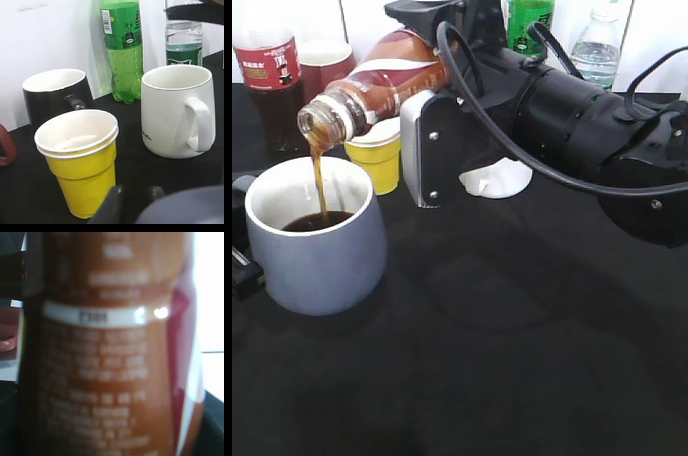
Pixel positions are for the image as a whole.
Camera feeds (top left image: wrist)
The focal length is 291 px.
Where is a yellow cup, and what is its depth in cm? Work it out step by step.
Position in the image: (79, 163)
Edges: (55, 176), (116, 144)
Size in pixels = sqrt((116 - 55)^2 + (176 - 144)^2) = 69 px
Actual size: about 5.8 cm
Depth = focal length * actual size / size in pixels = 291 * 5.8 / 69 = 24.5 cm
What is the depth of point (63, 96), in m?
0.351
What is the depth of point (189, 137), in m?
0.317
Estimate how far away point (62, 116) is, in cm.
28.4
